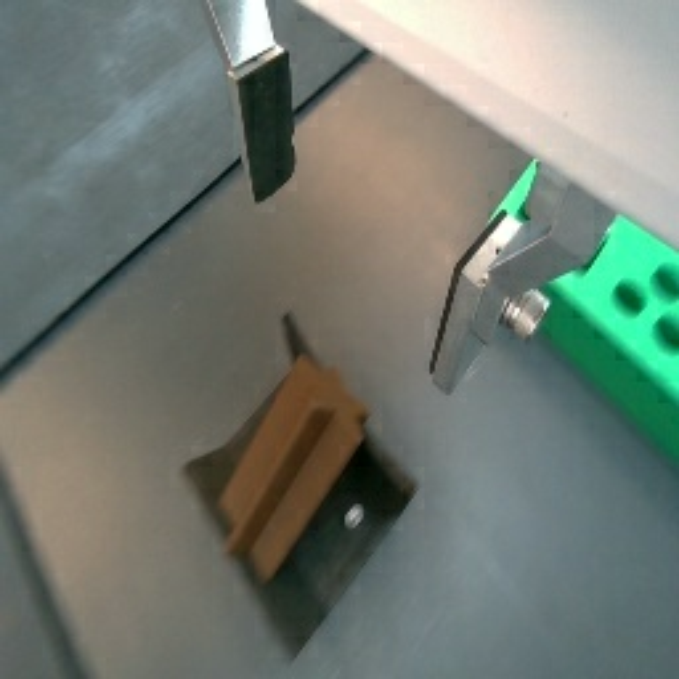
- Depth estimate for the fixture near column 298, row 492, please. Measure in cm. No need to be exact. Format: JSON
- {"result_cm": 25}
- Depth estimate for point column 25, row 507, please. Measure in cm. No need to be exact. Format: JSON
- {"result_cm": 32}
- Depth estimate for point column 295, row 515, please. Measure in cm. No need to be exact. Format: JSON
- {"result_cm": 25}
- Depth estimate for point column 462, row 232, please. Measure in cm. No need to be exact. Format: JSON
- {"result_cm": 38}
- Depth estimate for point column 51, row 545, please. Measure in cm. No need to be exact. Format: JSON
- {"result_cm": 31}
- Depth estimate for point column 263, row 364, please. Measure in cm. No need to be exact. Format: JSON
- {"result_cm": 35}
